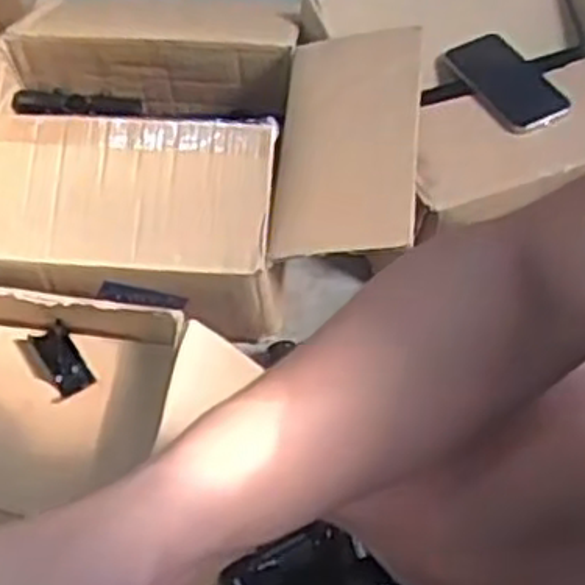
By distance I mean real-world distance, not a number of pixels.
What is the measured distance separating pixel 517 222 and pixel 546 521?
157 millimetres

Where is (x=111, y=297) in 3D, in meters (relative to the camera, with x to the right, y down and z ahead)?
(-0.163, 0.004, 0.891)

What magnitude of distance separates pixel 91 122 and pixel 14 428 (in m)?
0.28

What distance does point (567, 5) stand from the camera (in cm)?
112.8

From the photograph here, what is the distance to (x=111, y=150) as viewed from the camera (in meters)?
0.89

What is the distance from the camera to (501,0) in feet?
3.62

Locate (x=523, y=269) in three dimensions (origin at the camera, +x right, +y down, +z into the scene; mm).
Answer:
(105, -11, 440)

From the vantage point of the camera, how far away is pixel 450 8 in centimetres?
108.9

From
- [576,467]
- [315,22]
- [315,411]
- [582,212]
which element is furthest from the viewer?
[315,22]

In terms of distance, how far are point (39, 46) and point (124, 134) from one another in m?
0.19

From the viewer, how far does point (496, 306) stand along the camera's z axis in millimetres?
436

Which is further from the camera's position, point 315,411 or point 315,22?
point 315,22

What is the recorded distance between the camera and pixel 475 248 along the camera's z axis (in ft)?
1.45

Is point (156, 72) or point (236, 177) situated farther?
point (156, 72)

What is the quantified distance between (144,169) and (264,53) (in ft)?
0.71

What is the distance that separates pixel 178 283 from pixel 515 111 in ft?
1.24

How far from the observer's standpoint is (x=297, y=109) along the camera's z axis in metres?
0.96

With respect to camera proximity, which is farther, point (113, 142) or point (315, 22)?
point (315, 22)

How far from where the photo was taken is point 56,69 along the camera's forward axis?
1.05m

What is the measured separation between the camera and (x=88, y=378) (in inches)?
34.88

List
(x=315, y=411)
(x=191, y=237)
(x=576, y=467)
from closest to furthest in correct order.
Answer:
(x=315, y=411)
(x=576, y=467)
(x=191, y=237)

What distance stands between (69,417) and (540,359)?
1.719 feet

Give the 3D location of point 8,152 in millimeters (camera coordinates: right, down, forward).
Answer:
(-260, -128, 915)
